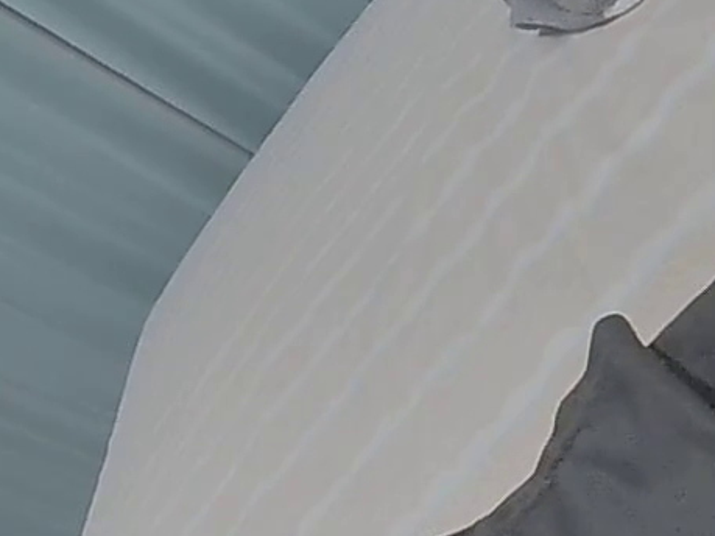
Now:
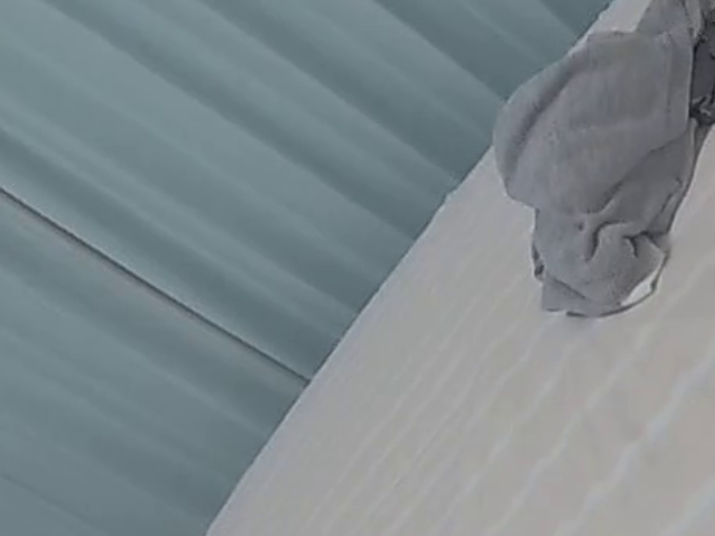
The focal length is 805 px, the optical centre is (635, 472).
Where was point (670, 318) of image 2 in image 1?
[663, 24]
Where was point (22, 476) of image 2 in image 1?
out of view
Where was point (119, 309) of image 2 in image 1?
[54, 82]
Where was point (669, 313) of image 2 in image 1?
[660, 19]
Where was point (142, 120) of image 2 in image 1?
out of view
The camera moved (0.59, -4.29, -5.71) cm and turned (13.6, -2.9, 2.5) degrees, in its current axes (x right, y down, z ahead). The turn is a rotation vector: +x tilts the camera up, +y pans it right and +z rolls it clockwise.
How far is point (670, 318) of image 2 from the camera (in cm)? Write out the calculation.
Match in image 1: (663, 24)
Lens distortion: too large to triangulate
Depth by eye ~ 49.0 cm
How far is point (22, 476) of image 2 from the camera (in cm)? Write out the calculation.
Match in image 1: out of view, so can't triangulate
Depth by eye ~ 173.4 cm
